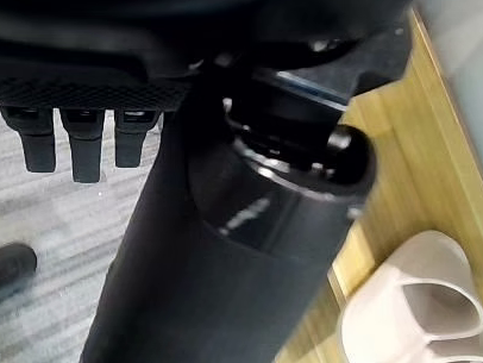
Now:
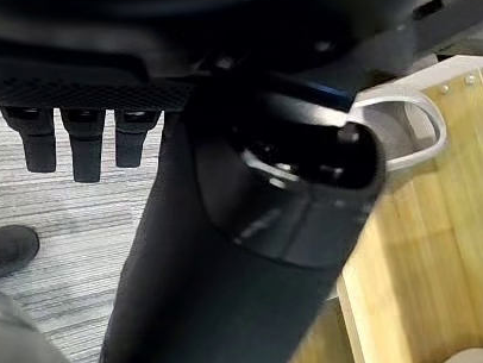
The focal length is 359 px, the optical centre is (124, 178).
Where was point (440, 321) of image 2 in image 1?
[391, 214]
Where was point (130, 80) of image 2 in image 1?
on the gripper
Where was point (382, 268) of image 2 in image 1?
hidden
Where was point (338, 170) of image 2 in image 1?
on the gripper
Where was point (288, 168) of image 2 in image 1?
on the gripper
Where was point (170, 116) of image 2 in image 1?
on the gripper
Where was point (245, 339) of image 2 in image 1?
on the gripper
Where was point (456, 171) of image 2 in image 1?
hidden
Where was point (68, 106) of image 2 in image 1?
on the gripper
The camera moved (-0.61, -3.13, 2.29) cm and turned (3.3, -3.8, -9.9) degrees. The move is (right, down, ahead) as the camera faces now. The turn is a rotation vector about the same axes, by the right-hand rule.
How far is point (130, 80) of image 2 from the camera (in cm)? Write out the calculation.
In image 1: it moves with the camera, so can't triangulate
Depth ≈ 6.7 cm
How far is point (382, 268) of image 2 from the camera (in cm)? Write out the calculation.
In image 1: hidden, so can't triangulate
Depth ≈ 39.0 cm
